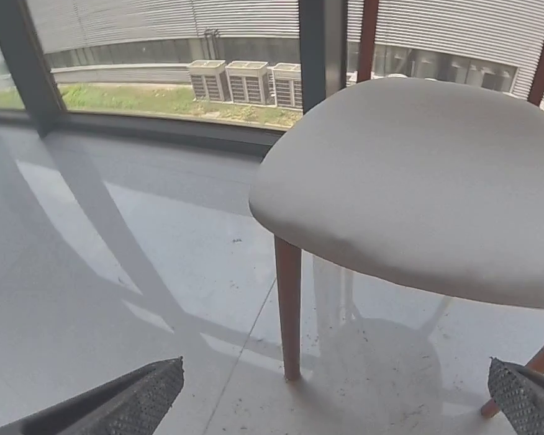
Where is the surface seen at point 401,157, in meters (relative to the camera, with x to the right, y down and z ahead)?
(0.124, -0.059, 0.292)

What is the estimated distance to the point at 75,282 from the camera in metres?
0.790

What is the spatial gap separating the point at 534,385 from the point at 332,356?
0.573 m

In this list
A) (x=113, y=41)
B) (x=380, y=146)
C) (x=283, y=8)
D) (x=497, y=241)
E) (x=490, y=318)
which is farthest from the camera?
(x=113, y=41)

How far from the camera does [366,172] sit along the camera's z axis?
10.99 inches

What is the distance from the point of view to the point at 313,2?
0.583 m

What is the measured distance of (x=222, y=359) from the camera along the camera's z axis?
24.05 inches

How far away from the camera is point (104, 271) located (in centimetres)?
80.5

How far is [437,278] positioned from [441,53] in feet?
2.372

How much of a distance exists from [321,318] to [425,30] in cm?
72.1

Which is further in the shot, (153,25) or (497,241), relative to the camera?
(153,25)

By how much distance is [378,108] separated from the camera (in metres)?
0.372

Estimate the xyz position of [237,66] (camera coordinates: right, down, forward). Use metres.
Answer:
(-0.118, -0.471, 0.961)

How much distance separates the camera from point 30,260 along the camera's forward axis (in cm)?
86.9

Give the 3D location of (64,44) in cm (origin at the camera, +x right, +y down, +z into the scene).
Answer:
(-91.7, -72.0, 117.9)

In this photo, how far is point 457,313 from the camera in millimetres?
596

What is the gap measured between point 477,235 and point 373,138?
15.4 cm

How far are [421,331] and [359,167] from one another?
1.526 feet

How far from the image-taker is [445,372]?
51.9 cm

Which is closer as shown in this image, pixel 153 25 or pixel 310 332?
pixel 310 332

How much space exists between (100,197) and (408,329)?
1001 millimetres

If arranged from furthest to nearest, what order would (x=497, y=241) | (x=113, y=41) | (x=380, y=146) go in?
(x=113, y=41)
(x=380, y=146)
(x=497, y=241)
